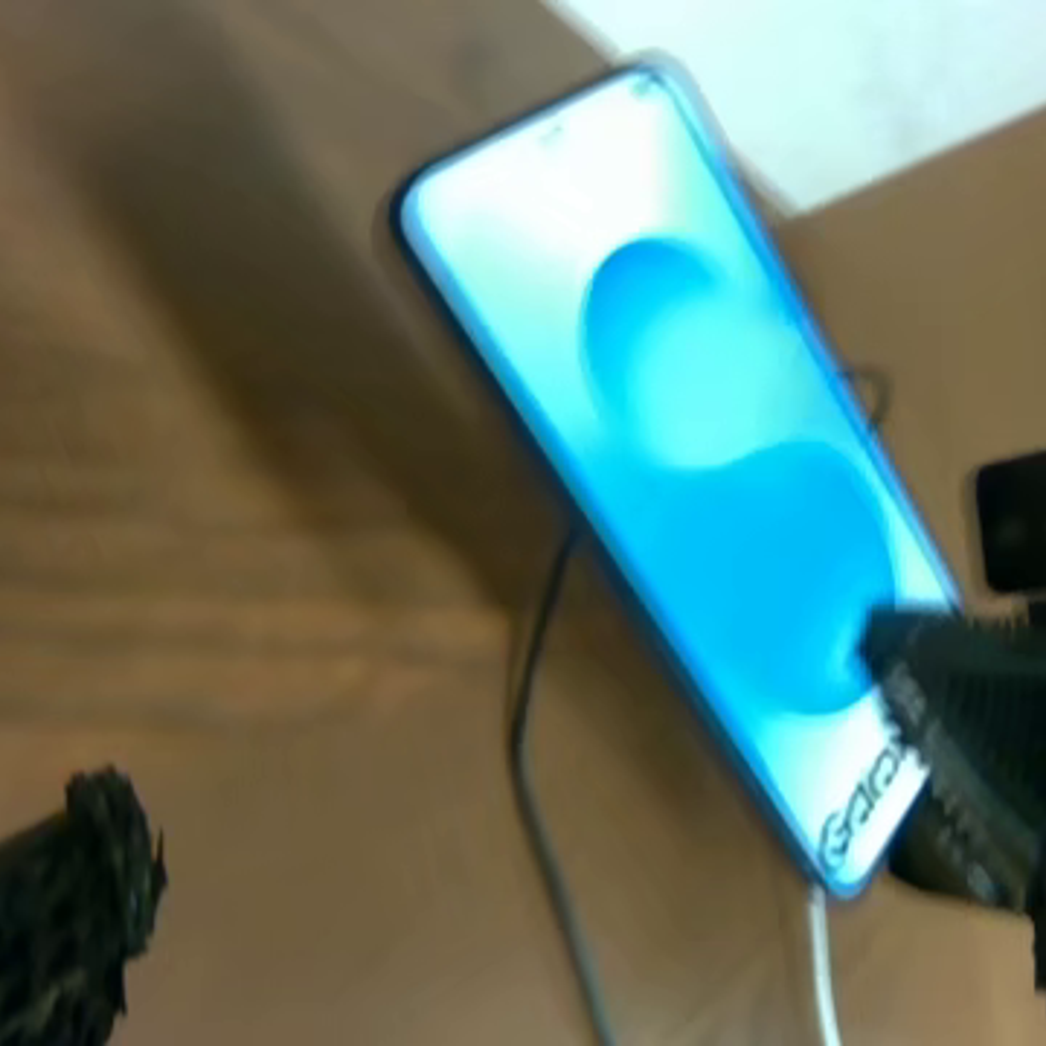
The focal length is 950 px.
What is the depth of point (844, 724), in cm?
19.1
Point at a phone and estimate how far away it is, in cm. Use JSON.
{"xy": [582, 233], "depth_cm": 16.2}
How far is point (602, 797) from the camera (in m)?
0.379
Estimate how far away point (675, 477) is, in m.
0.171
